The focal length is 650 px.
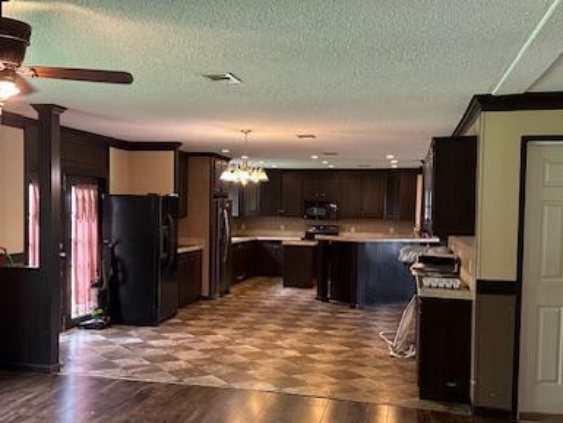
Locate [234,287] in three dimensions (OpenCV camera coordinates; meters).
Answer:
(-0.82, 1.32, 11.14)

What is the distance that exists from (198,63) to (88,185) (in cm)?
424

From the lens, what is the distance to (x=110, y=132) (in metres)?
7.40

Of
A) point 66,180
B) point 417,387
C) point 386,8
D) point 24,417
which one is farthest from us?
point 66,180

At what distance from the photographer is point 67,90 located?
4.67 m

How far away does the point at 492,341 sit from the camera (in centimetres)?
472

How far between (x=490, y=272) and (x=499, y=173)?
701mm

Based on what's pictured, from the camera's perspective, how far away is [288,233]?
13920 mm

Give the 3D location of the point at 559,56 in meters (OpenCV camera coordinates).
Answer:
(1.42, -0.79, 3.50)

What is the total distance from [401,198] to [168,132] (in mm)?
6893

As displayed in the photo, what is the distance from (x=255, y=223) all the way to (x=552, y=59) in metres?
10.8

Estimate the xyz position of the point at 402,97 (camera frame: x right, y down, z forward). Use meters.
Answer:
(0.89, -0.84, 4.93)

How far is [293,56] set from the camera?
11.8ft

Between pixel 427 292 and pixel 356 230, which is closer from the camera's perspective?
pixel 427 292

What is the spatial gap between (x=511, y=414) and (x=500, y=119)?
6.82 ft

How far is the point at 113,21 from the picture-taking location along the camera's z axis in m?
2.90

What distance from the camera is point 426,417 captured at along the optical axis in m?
4.58

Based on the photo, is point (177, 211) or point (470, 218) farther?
point (177, 211)

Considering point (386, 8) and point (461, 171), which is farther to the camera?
point (461, 171)

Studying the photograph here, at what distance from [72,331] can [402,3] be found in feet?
18.6

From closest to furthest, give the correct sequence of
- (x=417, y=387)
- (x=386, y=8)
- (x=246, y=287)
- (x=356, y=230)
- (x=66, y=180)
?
(x=386, y=8)
(x=417, y=387)
(x=66, y=180)
(x=246, y=287)
(x=356, y=230)

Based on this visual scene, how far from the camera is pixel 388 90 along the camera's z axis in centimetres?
462

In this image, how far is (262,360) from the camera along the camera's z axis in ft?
19.8
